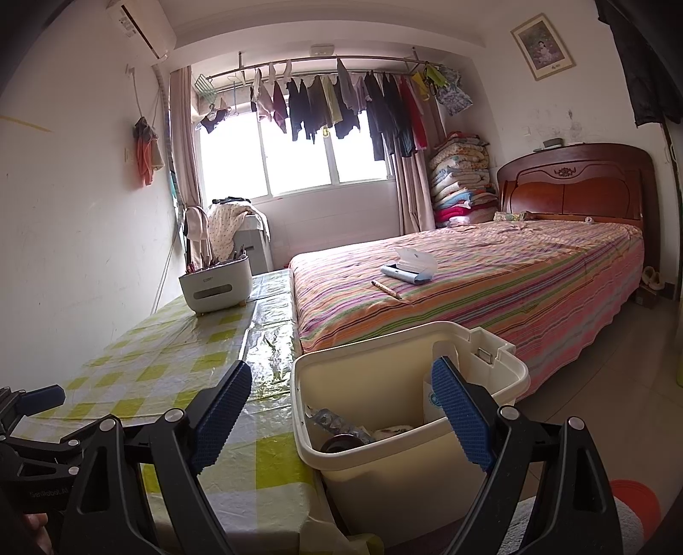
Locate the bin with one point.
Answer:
(409, 430)

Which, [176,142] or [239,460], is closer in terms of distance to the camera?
[239,460]

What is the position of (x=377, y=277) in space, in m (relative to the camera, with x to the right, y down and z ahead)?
(0.089, -0.034, 0.649)

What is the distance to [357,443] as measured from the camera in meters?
0.19

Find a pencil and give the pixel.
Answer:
(386,290)

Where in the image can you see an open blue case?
[407, 267]

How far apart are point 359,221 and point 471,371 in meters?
2.86

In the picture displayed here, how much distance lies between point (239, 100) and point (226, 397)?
2907 millimetres

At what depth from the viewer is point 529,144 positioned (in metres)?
1.65

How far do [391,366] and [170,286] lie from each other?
5.075 ft

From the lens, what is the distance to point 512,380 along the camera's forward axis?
20.9 cm

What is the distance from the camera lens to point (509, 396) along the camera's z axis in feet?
0.57

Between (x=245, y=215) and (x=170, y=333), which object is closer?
(x=170, y=333)

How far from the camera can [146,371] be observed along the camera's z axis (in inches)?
13.36

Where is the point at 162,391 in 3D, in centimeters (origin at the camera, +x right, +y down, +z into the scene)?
(-23.9, 13.5, 27.3)

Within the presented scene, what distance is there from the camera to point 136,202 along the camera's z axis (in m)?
1.04

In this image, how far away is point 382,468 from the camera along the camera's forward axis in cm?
16.2

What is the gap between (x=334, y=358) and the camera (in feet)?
1.02

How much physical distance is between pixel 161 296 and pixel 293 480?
147.8 cm

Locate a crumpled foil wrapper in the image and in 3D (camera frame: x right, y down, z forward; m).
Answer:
(337, 422), at (-0.004, 0.126, 0.231)

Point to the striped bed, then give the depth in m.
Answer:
[490,290], 0.497 m

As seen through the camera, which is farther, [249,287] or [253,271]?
[253,271]
